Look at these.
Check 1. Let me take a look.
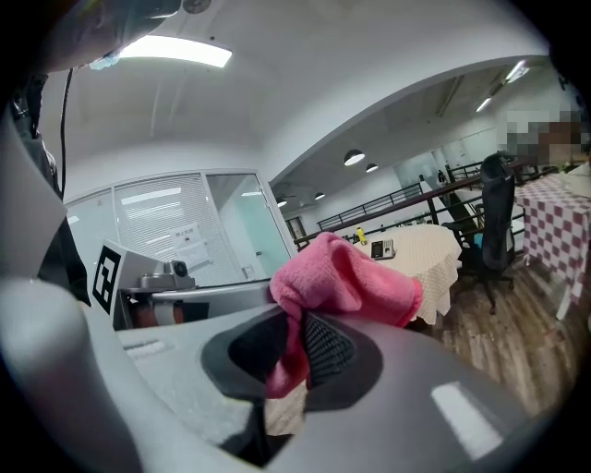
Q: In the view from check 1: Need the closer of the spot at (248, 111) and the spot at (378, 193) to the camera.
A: spot at (248, 111)
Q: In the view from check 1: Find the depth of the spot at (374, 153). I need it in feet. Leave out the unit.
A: 20
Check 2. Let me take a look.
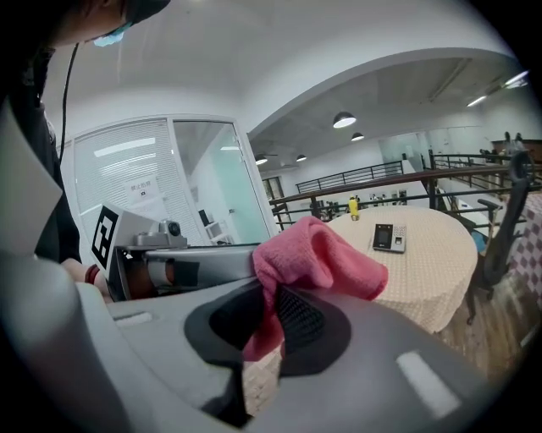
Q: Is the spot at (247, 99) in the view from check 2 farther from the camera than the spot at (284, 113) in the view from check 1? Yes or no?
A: No
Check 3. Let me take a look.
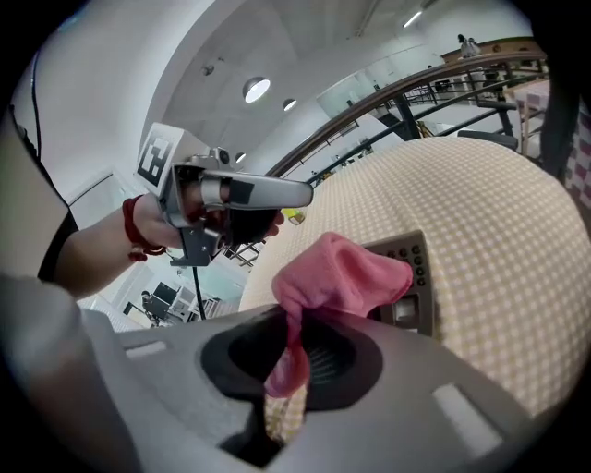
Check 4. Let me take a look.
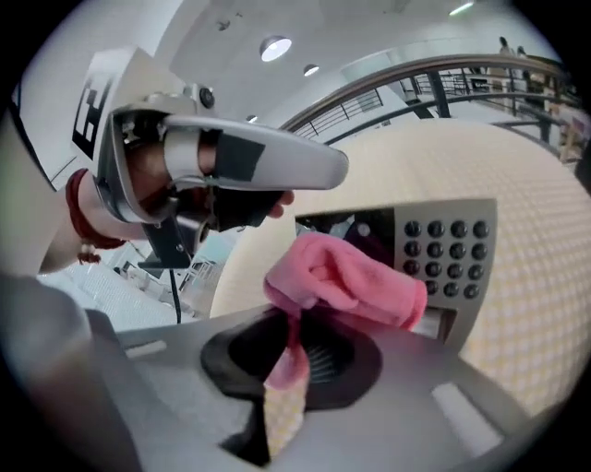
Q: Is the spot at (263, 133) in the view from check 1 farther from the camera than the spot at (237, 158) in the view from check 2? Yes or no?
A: Yes
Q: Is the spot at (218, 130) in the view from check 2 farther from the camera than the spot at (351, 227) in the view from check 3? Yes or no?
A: Yes
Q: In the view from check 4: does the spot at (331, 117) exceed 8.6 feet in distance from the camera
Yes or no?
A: Yes
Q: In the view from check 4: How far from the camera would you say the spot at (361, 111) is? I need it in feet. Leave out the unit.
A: 16
